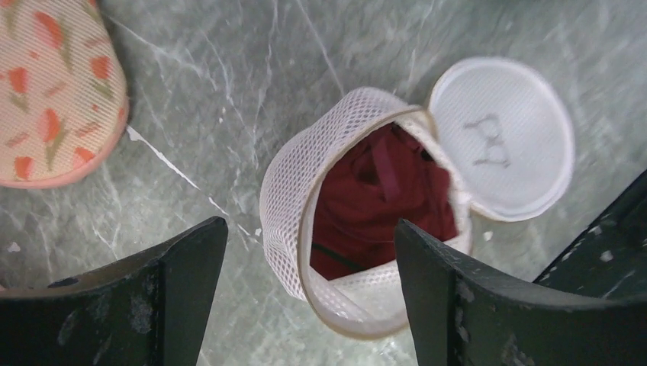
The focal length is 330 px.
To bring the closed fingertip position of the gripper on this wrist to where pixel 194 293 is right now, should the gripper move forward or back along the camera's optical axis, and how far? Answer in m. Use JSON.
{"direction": "back", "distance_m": 0.036}

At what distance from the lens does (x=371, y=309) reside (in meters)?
0.23

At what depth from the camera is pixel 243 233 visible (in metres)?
0.35

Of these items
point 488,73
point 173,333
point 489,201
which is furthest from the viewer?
point 488,73

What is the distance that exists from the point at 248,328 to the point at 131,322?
0.31 m

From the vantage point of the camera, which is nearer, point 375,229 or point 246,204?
point 375,229

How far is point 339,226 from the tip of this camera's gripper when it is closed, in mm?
122

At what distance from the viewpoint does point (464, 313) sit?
76mm

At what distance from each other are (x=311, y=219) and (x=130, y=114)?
24.8 cm

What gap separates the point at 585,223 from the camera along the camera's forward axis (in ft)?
1.15

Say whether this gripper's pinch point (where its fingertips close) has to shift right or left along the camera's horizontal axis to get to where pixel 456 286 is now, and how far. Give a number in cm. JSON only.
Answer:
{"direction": "right", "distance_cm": 3.9}

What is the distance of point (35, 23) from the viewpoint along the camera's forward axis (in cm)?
28.1

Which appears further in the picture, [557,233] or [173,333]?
[557,233]

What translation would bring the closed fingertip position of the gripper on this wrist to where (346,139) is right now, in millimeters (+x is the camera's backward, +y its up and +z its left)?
(-54, 46, -20)

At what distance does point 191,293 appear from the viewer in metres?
0.11

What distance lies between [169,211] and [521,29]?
1.338 ft

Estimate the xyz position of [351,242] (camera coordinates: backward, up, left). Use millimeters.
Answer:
(-263, -46, -23)

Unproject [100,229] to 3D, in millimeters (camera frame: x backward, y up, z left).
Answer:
(-344, -47, 234)

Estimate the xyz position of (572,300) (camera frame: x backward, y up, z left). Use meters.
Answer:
(-0.060, -0.021, -0.046)

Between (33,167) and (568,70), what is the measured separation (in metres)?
0.53

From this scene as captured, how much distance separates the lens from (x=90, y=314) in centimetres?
6.2

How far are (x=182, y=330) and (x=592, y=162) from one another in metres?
0.41

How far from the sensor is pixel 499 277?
0.271ft

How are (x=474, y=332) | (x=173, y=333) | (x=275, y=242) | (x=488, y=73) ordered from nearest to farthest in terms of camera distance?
(x=474, y=332)
(x=173, y=333)
(x=275, y=242)
(x=488, y=73)

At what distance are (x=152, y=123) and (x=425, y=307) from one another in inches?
12.87

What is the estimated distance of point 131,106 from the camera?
33.4 centimetres

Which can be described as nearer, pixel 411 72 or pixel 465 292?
pixel 465 292
